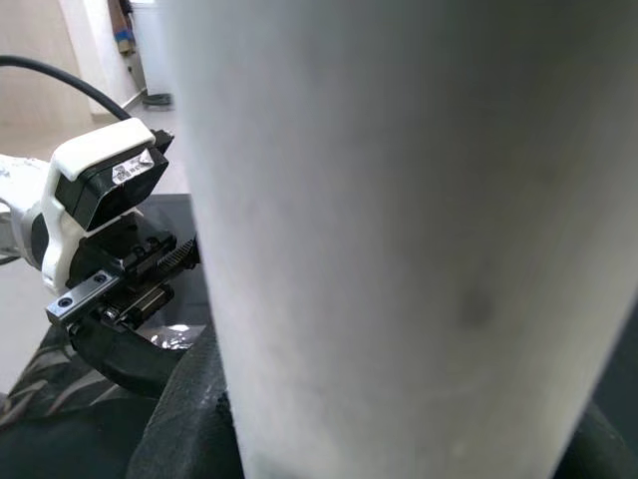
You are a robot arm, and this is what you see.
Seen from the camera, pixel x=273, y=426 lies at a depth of 6.3 centimetres.
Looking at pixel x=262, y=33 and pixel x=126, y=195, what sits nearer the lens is pixel x=262, y=33.
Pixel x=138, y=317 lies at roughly 20.1 centimetres from the camera.
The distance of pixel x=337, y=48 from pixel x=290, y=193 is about 1.6 centimetres.
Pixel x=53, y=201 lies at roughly 17.4 centimetres from the camera.
